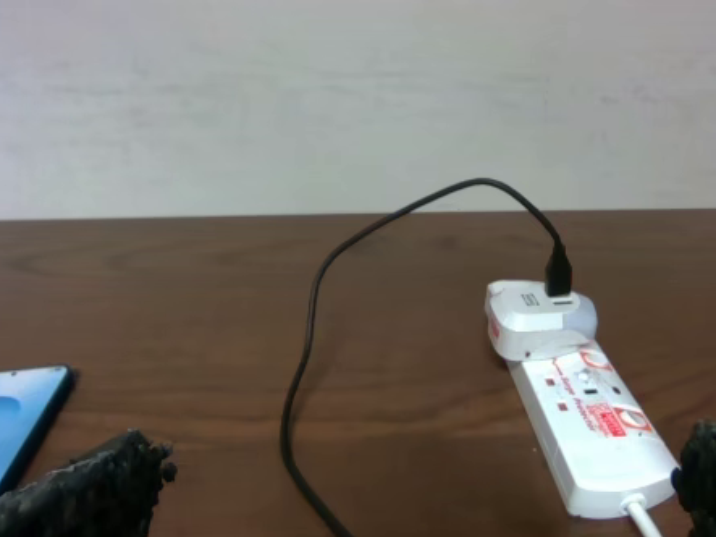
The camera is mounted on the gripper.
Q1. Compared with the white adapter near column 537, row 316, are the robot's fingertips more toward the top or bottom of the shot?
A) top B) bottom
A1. B

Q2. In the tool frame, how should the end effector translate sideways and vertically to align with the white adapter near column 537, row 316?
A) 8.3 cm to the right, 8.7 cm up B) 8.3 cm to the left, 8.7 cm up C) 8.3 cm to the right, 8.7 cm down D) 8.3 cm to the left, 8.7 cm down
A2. C

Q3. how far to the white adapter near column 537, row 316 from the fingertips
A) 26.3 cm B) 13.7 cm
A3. A

